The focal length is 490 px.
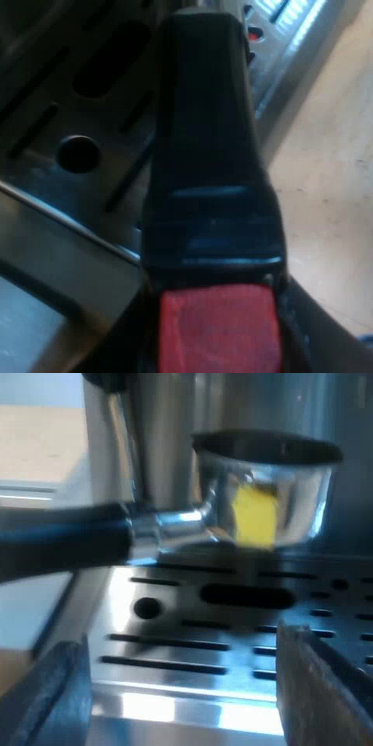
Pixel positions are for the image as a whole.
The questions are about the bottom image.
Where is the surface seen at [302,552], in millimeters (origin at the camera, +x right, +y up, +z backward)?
(74, 5, -314)

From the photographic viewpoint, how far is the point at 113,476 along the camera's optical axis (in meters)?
0.30

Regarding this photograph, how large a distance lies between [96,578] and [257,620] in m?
0.10

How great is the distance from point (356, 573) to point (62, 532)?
0.19m

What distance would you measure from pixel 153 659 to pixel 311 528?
105 millimetres

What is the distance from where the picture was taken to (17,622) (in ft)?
0.92

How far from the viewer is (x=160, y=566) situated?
0.31 metres

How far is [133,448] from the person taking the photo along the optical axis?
0.28 metres

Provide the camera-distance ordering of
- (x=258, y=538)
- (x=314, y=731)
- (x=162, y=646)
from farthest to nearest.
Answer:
(x=162, y=646) → (x=258, y=538) → (x=314, y=731)

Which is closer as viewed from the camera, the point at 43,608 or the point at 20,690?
the point at 20,690

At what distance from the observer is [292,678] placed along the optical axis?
10.6cm

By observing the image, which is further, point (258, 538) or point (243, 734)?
point (243, 734)

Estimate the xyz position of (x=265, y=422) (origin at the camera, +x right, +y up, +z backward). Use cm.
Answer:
(4.3, 7.5, -27.2)

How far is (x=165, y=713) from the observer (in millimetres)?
227

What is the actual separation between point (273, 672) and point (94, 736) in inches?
3.64

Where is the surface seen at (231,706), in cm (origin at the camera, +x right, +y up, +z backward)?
(2.1, -6.9, -22.9)

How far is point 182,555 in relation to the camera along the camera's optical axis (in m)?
0.32

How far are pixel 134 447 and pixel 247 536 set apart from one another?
11.5 centimetres

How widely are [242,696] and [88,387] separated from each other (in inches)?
7.27

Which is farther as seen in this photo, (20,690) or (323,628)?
(323,628)

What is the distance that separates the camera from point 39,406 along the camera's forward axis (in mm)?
693

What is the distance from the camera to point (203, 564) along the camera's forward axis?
12.22 inches

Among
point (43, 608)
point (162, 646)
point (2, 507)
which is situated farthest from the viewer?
point (2, 507)
